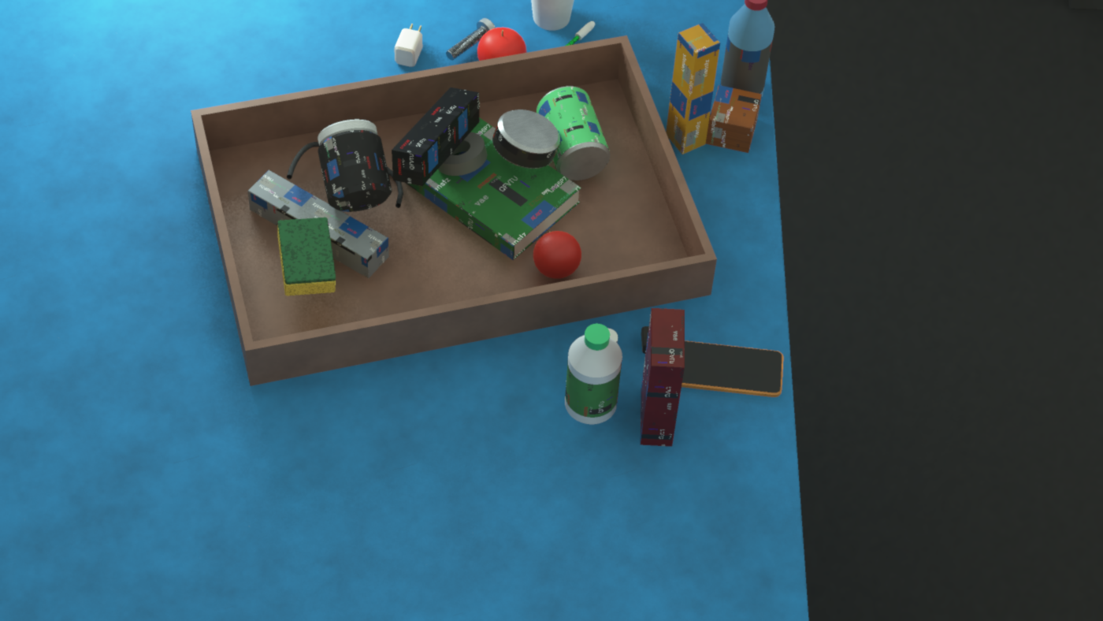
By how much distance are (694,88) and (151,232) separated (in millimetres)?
733

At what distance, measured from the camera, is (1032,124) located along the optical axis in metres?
3.700

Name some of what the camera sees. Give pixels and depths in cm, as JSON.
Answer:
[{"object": "box", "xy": [662, 377], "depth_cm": 242.3}, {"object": "sponge", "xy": [306, 256], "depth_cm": 260.1}]

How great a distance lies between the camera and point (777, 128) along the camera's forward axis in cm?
367.0

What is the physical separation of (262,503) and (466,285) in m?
0.404

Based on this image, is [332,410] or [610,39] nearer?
[332,410]

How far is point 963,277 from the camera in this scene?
348.8cm

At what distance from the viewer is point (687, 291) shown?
2.664 m

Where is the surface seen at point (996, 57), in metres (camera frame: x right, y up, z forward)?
(0.811, 0.461, 3.794)

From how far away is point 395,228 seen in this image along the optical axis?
107.30 inches

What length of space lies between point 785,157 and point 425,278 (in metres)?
1.135

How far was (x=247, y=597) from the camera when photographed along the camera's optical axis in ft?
7.861

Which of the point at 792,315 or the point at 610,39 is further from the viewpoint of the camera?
the point at 792,315

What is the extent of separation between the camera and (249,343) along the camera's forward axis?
99.14 inches

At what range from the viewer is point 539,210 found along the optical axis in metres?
2.714

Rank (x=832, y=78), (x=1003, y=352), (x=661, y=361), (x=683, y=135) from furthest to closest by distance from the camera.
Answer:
(x=832, y=78) → (x=1003, y=352) → (x=683, y=135) → (x=661, y=361)

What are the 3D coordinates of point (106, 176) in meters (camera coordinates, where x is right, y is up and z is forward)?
(-0.591, 0.177, 2.762)

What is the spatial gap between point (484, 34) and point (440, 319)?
53.4cm
